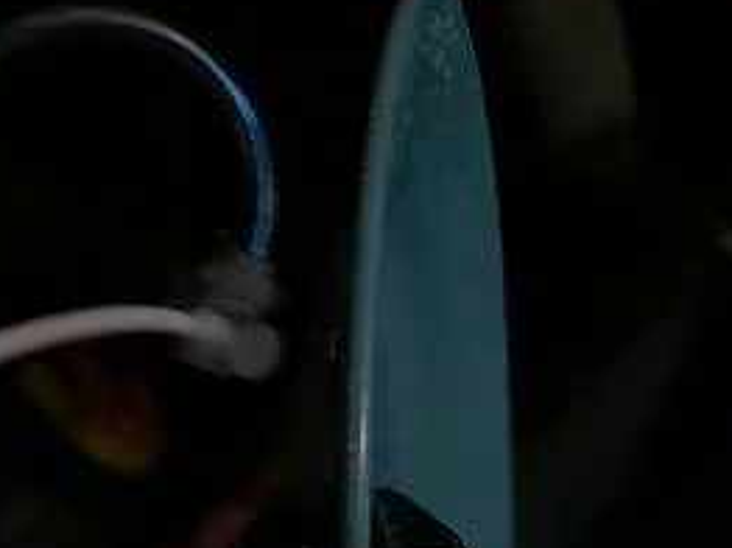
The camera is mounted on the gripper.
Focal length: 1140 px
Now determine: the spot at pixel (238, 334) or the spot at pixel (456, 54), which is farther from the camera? the spot at pixel (238, 334)
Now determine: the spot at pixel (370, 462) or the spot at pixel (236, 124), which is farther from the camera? the spot at pixel (236, 124)
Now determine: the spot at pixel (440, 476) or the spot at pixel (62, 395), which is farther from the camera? the spot at pixel (62, 395)
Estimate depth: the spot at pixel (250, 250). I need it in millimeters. 537 mm
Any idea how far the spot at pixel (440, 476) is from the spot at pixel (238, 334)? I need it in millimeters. 304 mm
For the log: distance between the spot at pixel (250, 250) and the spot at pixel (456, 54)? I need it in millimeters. 340 mm
